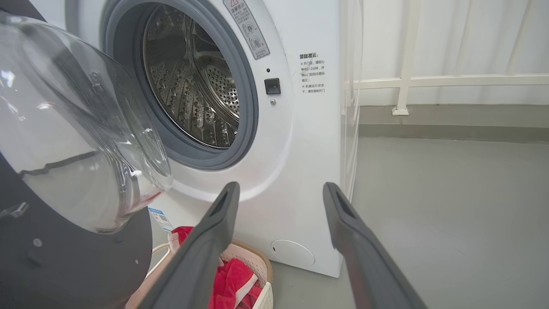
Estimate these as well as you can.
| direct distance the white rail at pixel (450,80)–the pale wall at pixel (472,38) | 0.18 m |
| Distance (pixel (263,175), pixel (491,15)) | 1.18 m |
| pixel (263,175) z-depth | 0.41 m |
